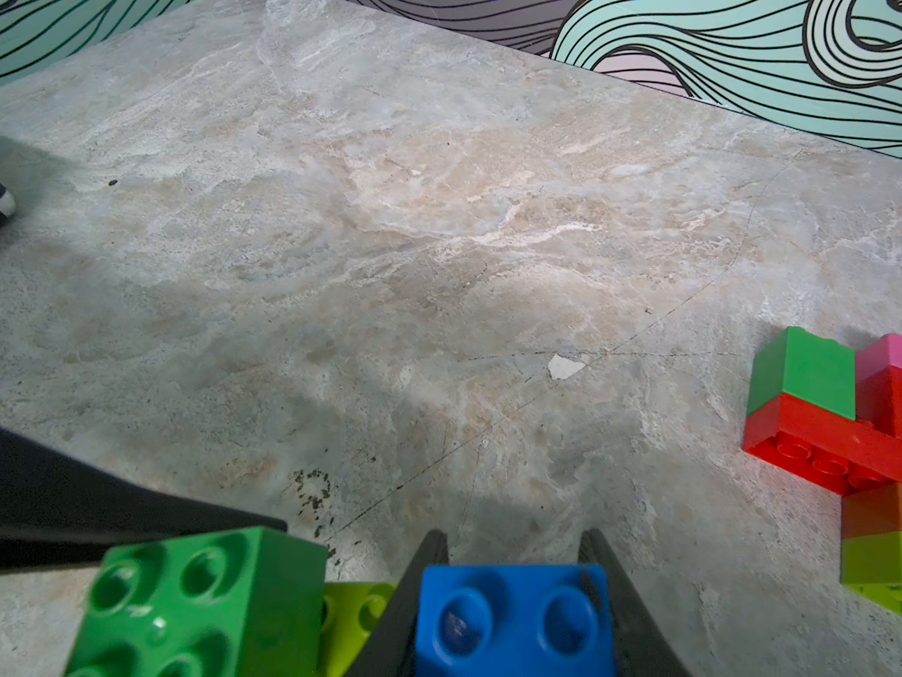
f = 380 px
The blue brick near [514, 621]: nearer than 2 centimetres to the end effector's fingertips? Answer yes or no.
No.
